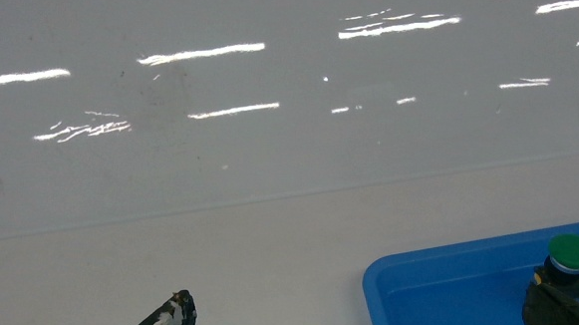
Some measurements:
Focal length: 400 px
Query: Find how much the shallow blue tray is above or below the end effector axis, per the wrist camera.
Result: down 20.2 cm
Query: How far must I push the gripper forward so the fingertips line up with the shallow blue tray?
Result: approx. 21.2 cm
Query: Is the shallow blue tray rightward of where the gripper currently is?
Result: yes
